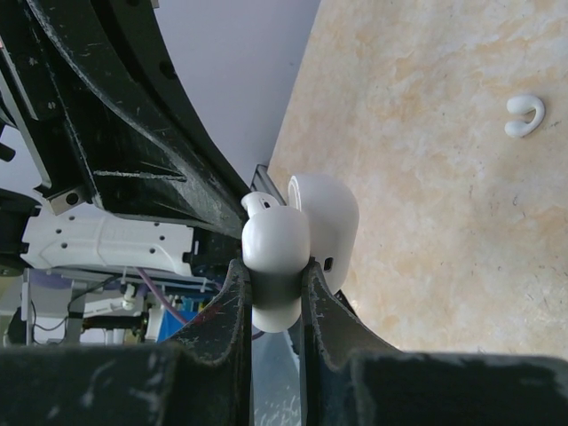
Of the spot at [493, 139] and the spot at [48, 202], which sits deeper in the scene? the spot at [493, 139]
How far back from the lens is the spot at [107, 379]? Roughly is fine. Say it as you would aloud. three centimetres
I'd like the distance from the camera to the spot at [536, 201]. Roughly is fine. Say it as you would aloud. twenty-four centimetres
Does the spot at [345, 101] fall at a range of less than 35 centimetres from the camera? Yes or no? no
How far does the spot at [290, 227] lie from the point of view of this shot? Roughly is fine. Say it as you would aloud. thirteen centimetres
